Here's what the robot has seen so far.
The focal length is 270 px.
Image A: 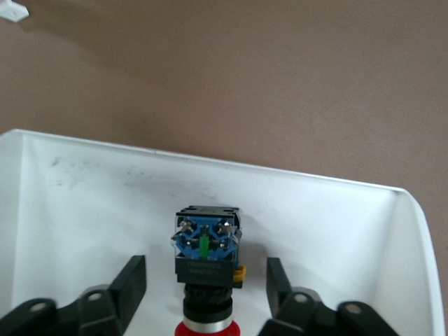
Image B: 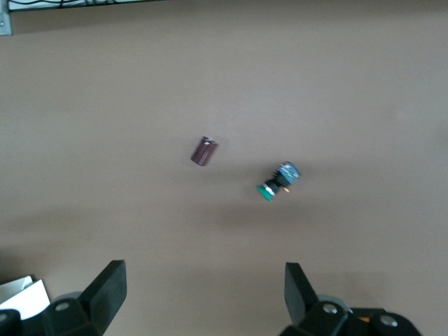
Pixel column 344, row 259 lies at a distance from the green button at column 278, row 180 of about 21.0 centimeters.
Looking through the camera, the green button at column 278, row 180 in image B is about 49.8 centimeters away.
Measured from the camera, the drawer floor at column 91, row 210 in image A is 19.1 centimeters away.
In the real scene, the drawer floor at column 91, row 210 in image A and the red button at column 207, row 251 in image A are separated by 9.6 centimeters, point to point.
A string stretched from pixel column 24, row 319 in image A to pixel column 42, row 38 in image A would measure 34.7 centimeters.
